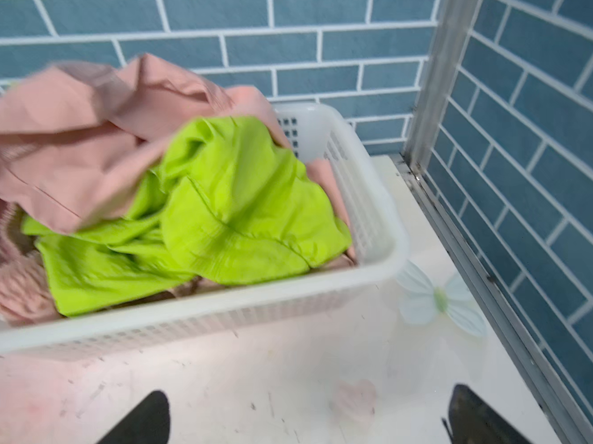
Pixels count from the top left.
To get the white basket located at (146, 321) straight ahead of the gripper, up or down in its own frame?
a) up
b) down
b
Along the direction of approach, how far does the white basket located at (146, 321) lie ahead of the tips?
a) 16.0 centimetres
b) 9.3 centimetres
b
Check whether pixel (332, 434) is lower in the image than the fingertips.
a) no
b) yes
b
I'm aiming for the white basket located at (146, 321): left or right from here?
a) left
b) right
a
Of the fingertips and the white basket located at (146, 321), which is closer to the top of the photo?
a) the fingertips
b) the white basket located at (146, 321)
b
